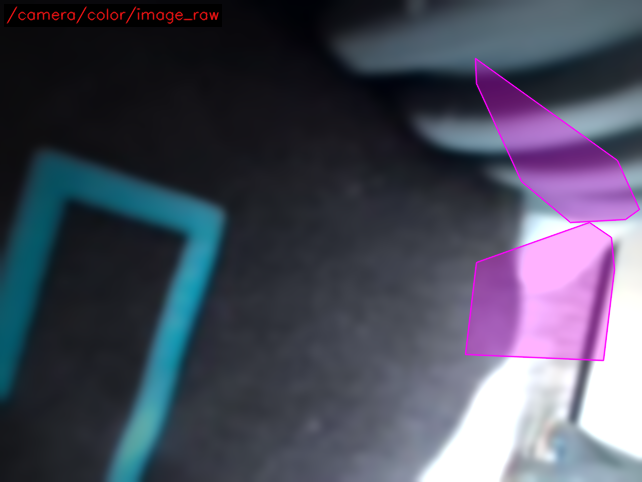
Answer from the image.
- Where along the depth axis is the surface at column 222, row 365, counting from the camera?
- 6.1 cm
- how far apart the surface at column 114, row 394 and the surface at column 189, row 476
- 1.5 cm
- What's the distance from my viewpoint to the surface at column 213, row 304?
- 5.9 cm
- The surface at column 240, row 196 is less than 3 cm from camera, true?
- no
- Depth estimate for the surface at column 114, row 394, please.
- 5.4 cm
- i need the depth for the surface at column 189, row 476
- 6.0 cm
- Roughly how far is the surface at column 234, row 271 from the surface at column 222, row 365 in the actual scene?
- 1.1 cm
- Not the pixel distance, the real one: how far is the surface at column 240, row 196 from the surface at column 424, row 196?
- 2.6 cm
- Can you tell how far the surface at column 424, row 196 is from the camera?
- 7.2 cm
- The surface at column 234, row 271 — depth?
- 6.0 cm
